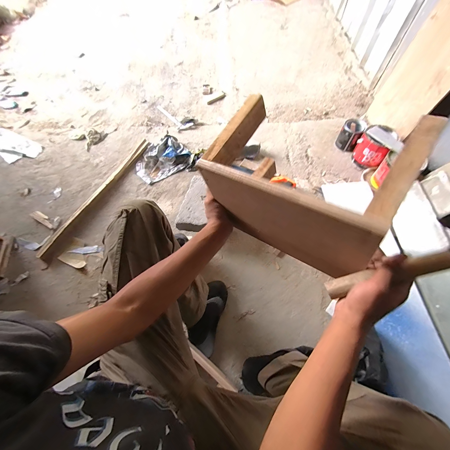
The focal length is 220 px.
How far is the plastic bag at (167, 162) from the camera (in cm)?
122.3
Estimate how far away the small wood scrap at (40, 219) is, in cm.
106.3
